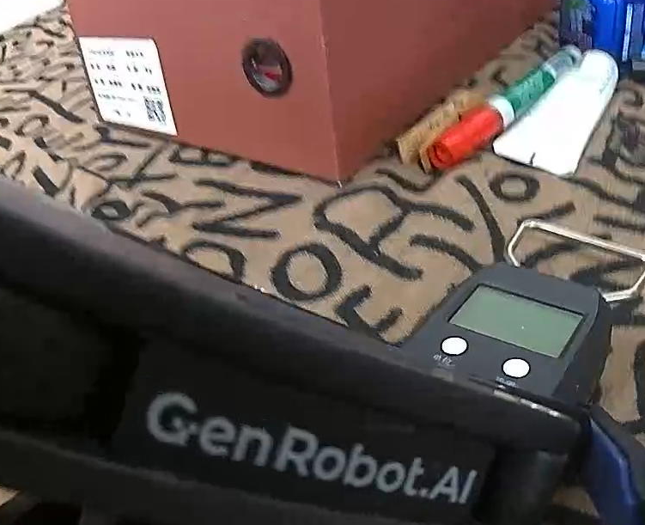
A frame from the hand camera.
closer one (point (429,309), point (601,143)): point (429,309)
nearer item, point (145,222) vs point (504,277): point (504,277)
farther one between point (349,39) and point (80,152): point (80,152)
point (230,75) range from camera: 11 inches
